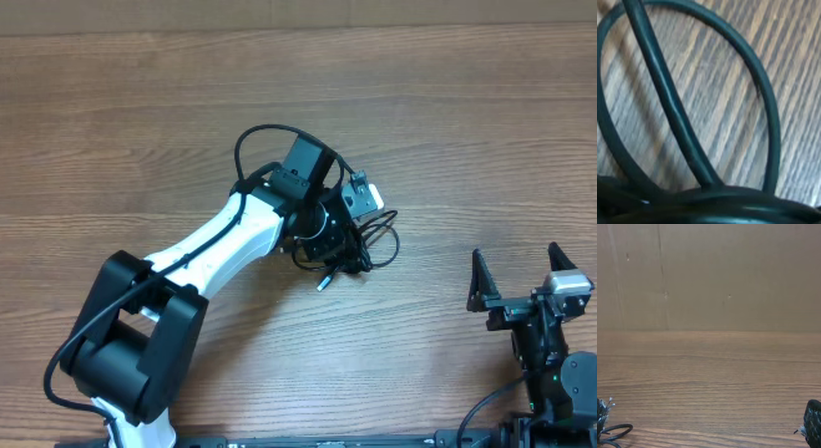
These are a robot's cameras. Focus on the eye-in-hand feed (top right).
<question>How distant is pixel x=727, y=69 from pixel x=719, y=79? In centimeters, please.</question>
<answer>Roughly 0.5 cm</answer>
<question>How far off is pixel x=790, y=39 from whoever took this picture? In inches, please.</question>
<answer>Roughly 6.6 in</answer>
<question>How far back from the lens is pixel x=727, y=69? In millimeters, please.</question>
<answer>Roughly 158 mm</answer>
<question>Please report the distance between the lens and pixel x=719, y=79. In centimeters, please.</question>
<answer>Roughly 15.7 cm</answer>
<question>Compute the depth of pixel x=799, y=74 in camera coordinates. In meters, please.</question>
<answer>Roughly 0.166 m</answer>
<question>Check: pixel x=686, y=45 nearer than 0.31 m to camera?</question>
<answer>Yes</answer>
